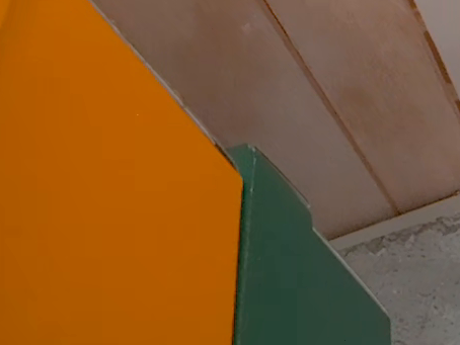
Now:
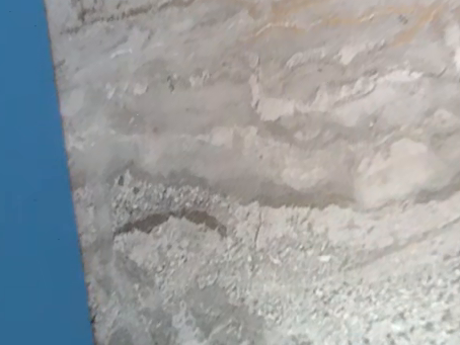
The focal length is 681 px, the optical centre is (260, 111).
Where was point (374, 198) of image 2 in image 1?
out of view
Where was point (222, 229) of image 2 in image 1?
out of view
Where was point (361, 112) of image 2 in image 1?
out of view
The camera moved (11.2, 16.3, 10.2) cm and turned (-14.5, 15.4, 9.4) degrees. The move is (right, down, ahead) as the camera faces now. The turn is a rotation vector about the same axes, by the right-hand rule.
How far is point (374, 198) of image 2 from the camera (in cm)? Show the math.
Match in image 1: out of view, so can't triangulate
Depth ≈ 20.0 cm
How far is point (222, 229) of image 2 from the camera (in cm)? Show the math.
Match in image 1: out of view, so can't triangulate
Depth ≈ 21.5 cm
